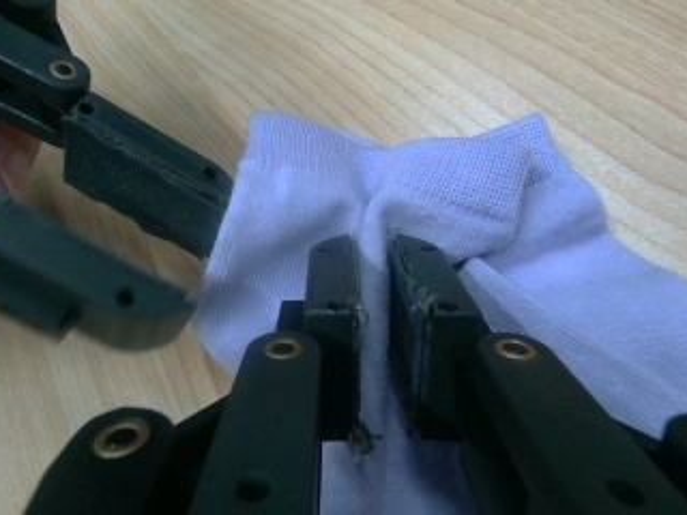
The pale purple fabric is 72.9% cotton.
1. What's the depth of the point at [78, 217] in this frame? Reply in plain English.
Around 16.0 cm.
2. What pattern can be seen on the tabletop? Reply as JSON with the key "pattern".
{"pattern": "wood grain"}
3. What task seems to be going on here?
Gripping or folding a sock
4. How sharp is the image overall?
Slightly soft and grainy
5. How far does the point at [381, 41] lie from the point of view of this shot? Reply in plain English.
I'd say 15.6 cm.
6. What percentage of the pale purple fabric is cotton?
The pale purple fabric is 72.9% cotton.
